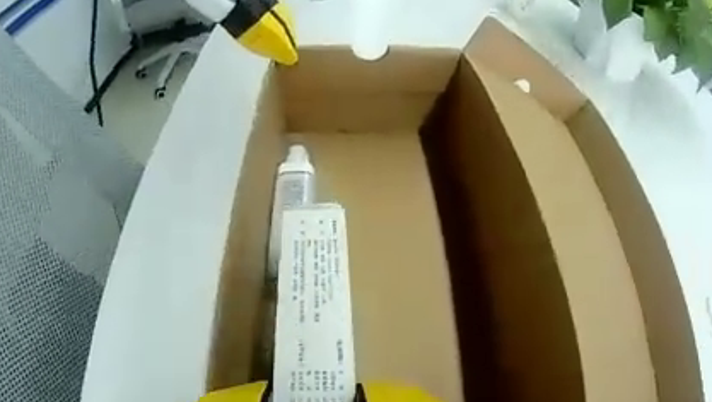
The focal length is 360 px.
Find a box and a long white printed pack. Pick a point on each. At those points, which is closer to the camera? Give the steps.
Box: pixel (516, 288), depth ~ 17.4 cm
Long white printed pack: pixel (315, 334), depth ~ 12.4 cm
Comparison: 12.4 < 17.4
Closer: long white printed pack
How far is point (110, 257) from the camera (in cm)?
28.5
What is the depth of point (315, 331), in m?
0.125
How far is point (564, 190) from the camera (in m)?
0.191
